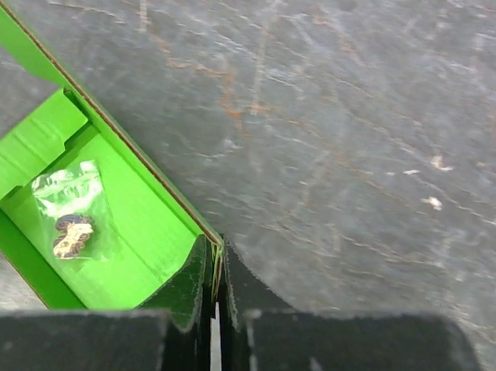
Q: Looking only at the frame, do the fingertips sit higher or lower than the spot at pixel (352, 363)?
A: higher
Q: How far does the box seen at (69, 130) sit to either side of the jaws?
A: left 3.2 in
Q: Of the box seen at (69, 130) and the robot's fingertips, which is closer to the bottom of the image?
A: the robot's fingertips
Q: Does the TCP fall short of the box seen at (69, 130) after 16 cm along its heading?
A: no
